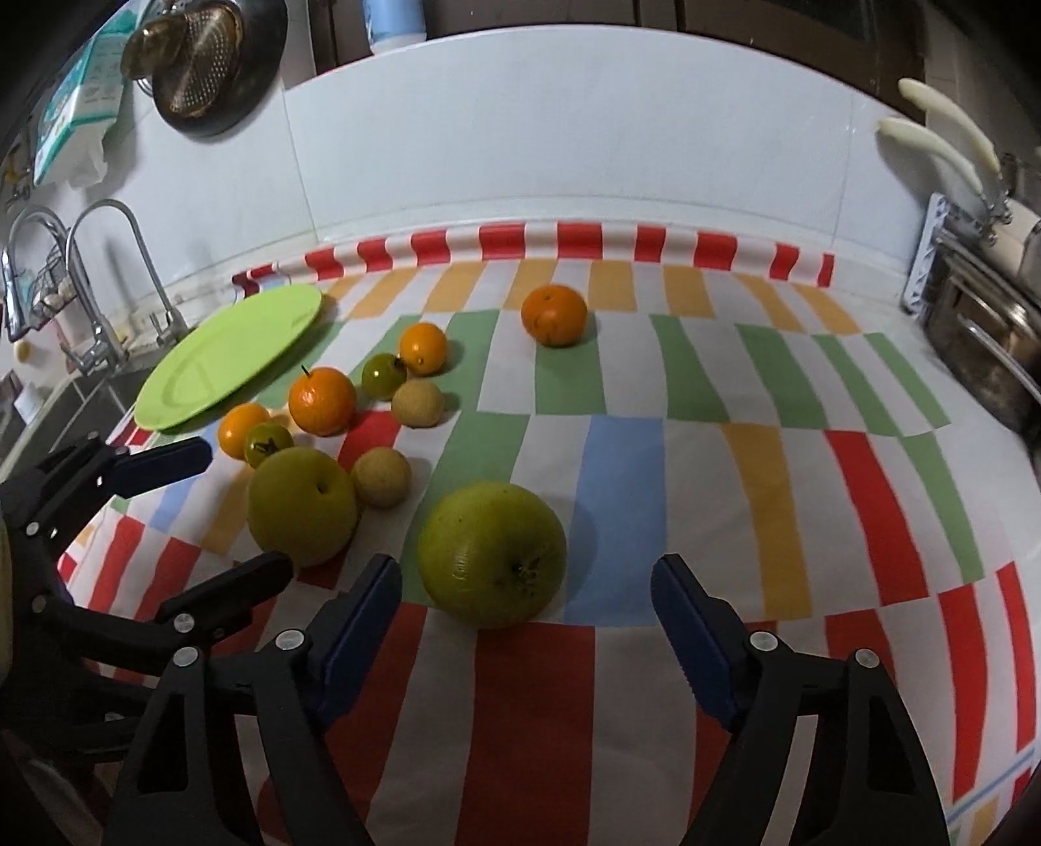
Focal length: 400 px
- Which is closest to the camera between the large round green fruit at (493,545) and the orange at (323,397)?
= large round green fruit
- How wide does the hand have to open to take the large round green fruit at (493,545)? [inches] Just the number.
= 1.8
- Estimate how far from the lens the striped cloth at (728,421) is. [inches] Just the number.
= 7.8
